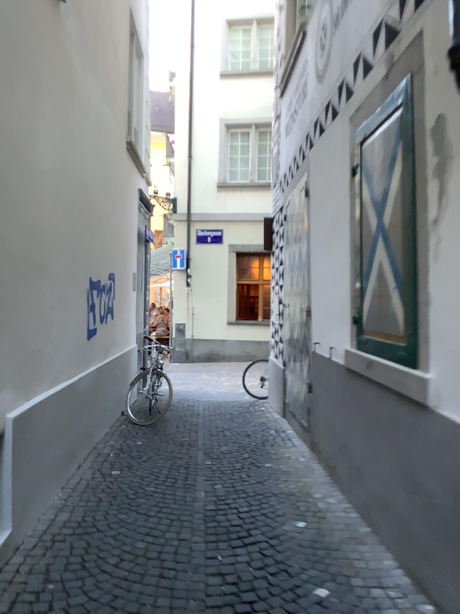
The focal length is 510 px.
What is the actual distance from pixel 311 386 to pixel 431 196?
9.31 feet

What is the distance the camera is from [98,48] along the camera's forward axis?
4703mm

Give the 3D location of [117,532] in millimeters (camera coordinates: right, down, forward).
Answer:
(-668, 1388, 3037)

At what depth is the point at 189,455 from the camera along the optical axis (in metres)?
4.66

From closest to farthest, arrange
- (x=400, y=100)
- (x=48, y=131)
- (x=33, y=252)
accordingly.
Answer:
(x=400, y=100)
(x=33, y=252)
(x=48, y=131)

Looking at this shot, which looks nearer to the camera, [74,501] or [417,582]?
[417,582]

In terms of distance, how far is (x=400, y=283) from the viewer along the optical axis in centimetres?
275

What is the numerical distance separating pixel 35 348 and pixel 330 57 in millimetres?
3145

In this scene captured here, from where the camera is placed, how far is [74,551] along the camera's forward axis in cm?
276

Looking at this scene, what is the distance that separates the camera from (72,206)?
4012 mm

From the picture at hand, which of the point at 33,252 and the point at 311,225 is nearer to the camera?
the point at 33,252

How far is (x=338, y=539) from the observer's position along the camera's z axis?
2992 millimetres

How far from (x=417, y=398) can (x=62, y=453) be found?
8.39ft

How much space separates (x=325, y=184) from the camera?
168 inches

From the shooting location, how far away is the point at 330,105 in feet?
13.3

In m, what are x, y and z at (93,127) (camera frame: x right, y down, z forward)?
(-1.27, -1.62, 4.76)

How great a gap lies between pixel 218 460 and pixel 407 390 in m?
2.36

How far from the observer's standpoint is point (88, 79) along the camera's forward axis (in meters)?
4.50

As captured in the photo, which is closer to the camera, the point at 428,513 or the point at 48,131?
the point at 428,513

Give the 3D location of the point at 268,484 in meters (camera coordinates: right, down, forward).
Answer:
(0.31, 1.44, 3.96)

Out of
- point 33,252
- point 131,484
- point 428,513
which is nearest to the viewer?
point 428,513

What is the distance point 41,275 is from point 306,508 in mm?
2359

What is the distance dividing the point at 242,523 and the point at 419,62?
2806mm
